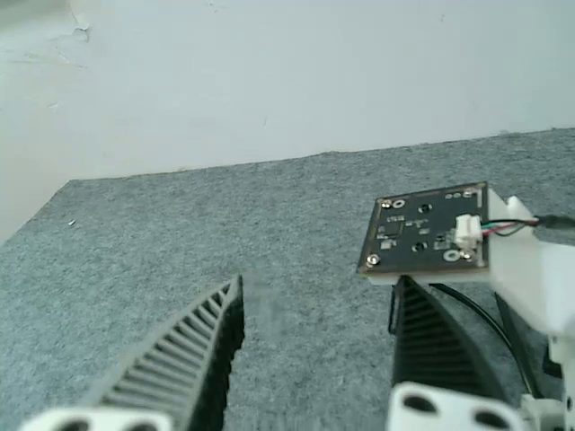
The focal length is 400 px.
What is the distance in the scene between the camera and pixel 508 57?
36.4cm

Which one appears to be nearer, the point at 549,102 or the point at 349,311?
the point at 349,311

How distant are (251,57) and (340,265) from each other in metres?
0.237

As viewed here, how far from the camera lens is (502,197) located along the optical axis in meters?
0.351

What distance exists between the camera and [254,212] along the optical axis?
0.445 metres

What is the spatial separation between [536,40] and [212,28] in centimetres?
30.2

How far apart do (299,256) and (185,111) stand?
0.239 meters

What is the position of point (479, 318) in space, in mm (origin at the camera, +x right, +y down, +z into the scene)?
(127, 67, 267)

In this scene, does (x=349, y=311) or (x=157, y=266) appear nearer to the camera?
(x=349, y=311)

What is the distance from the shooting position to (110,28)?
440 millimetres

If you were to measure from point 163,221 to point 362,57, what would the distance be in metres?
0.286

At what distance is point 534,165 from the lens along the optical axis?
37.4 centimetres

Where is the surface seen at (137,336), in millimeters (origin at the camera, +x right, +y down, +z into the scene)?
(-121, 99, 332)

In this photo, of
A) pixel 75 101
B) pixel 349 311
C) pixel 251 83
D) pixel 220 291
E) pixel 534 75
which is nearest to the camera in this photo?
pixel 220 291

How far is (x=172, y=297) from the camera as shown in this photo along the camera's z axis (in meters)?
0.363

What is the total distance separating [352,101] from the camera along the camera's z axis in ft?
1.395

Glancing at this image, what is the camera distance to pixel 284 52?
1.350 feet

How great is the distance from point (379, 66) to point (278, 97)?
0.363ft

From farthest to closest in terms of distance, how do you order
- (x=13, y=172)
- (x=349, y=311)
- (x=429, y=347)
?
(x=13, y=172) → (x=349, y=311) → (x=429, y=347)

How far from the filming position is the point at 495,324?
0.257 m

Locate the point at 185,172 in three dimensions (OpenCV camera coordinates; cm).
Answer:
(-14.2, -6.1, 57.7)

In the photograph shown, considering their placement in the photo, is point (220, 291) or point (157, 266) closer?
point (220, 291)

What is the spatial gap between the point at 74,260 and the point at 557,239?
46.7cm
